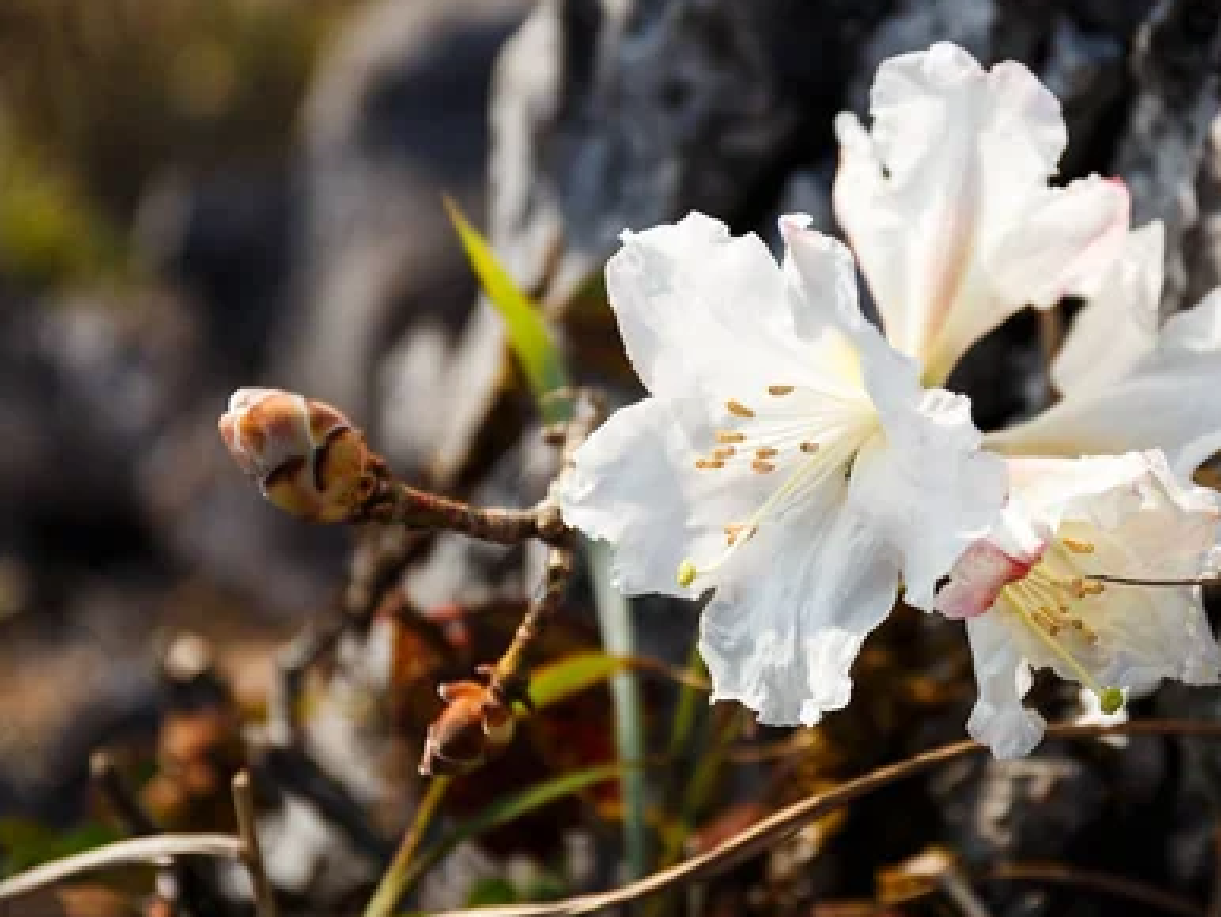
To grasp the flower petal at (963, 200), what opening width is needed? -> 3.8 cm
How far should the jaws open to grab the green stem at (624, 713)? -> 0.5 cm
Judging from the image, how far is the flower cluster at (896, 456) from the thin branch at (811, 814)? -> 7.0 cm
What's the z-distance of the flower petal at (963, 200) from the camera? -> 41.1 cm
